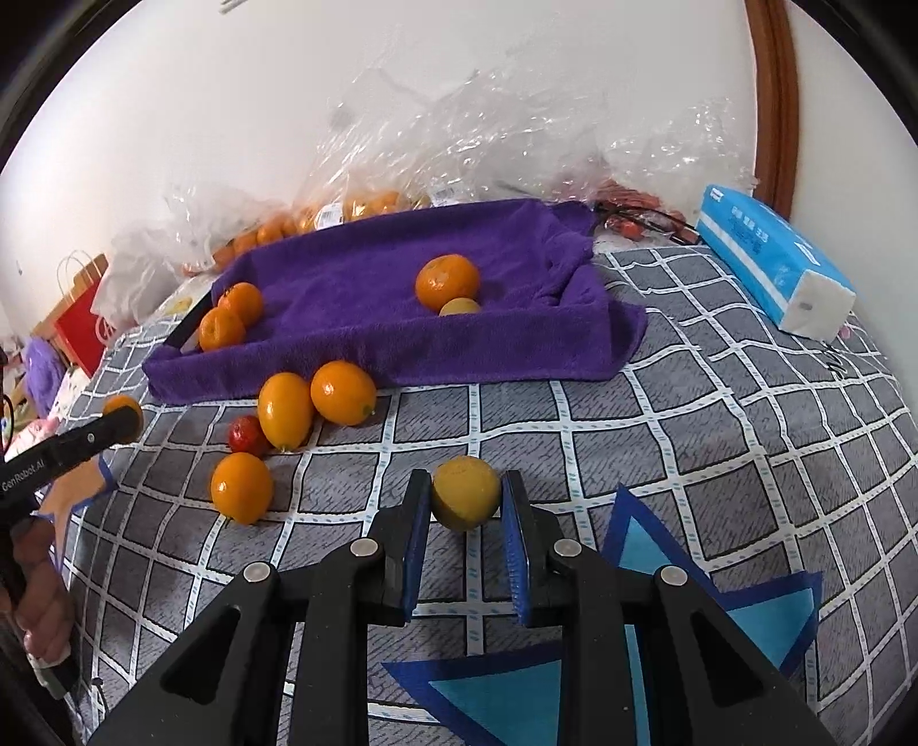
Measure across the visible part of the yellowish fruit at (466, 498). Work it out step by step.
True size ≈ 2.5 cm
Opposite edges: (466, 455), (466, 531)
Size in pixels = 531 − 455 = 76 px
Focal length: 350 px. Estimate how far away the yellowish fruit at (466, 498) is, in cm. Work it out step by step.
Distance from the camera = focal length × true size ÷ size in pixels = 350 × 2.5 ÷ 76 = 11.5 cm
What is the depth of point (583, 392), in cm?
16.9
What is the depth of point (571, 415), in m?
0.159
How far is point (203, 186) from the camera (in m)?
0.310
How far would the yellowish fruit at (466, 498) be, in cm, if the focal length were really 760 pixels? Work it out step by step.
Distance from the camera = focal length × true size ÷ size in pixels = 760 × 2.5 ÷ 76 = 25.0 cm
